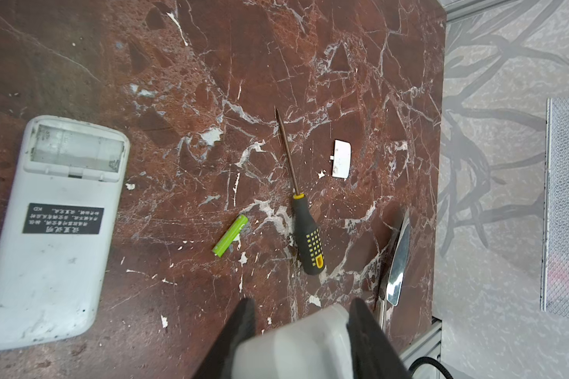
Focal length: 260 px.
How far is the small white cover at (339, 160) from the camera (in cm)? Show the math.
Physical size ≈ 5.0 cm
Edges: (338, 177), (342, 141)
Apparent size = √((342 − 338)² + (177 − 141)²) = 36 px
Distance = focal length × physical size / apparent size = 260 × 5.0 / 36 = 36.1 cm
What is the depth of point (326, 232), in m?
0.365
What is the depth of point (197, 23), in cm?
24.1
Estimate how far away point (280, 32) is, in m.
0.305
